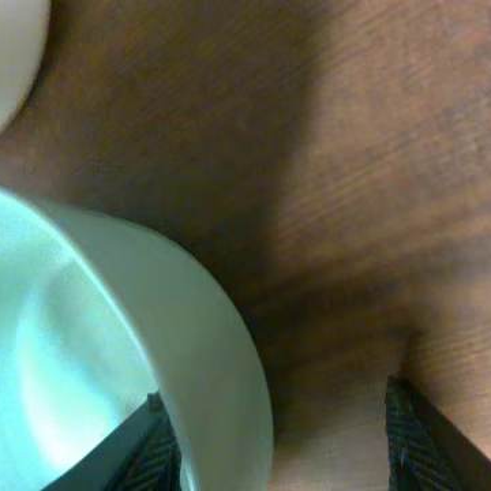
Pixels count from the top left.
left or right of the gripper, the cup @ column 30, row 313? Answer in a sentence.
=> Pretty sure it's left.
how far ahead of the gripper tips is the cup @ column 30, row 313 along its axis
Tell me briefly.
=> About 0.044m along the axis.
